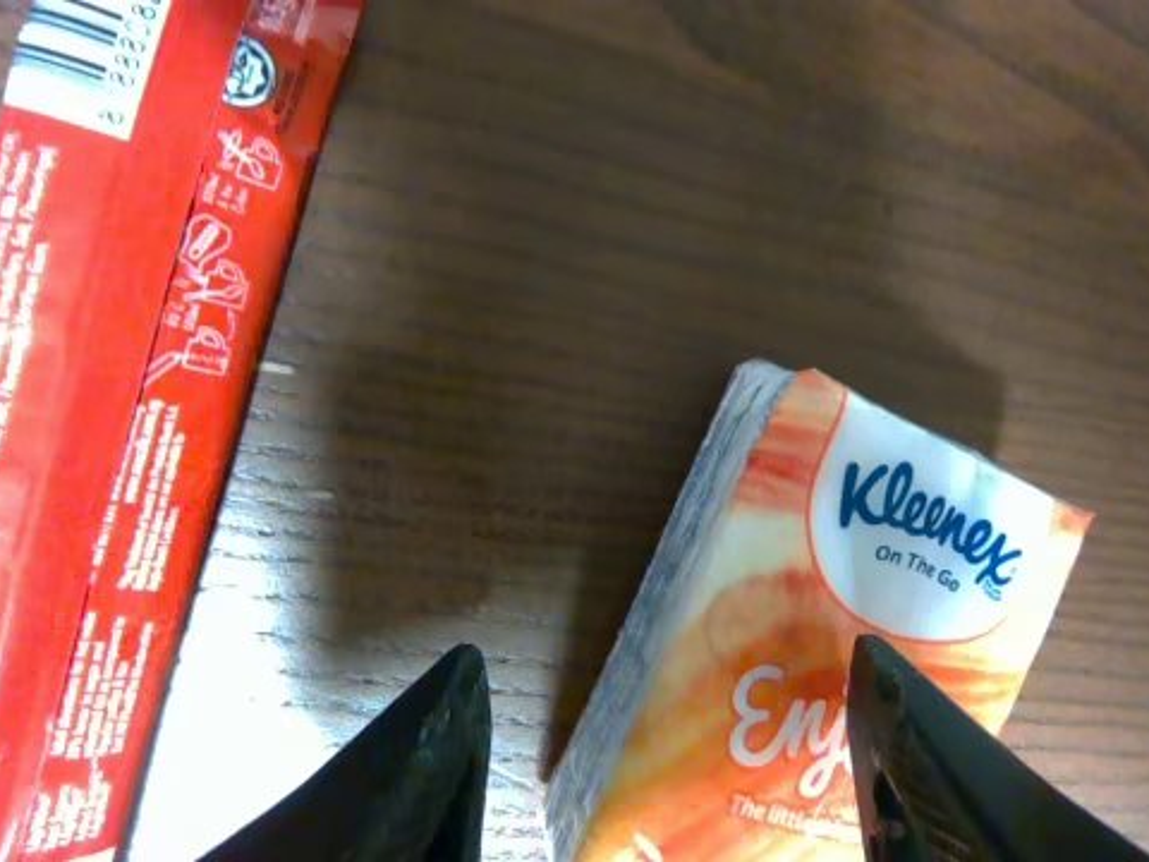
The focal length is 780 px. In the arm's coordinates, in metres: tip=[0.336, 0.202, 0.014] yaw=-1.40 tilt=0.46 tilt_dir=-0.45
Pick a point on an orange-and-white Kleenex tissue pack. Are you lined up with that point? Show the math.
Orange-and-white Kleenex tissue pack: pixel (850, 530)
Spot straight below the gripper: (654, 712)
Error right in the image ≈ 0.023 m
Error up in the image ≈ 0.022 m
Image right, in the arm's axes = (cos(yaw), sin(yaw)) = (cos(-1.40), sin(-1.40)) = (0.170, -0.985)
Image up, in the arm's axes = (-sin(yaw), cos(yaw)) = (0.985, 0.170)
Move = error right × image right + error up × image up = 0.023 × (0.170, -0.985) + 0.022 × (0.985, 0.170) = (0.026, -0.019) m
New position = tip + move = (0.336, 0.202) + (0.026, -0.019) = (0.362, 0.183) m
Length of the move = √(0.026² + (-0.019)²) = 0.032 m
Lined up (within 0.02 m)? 0.032 ≥ 0.02, so no
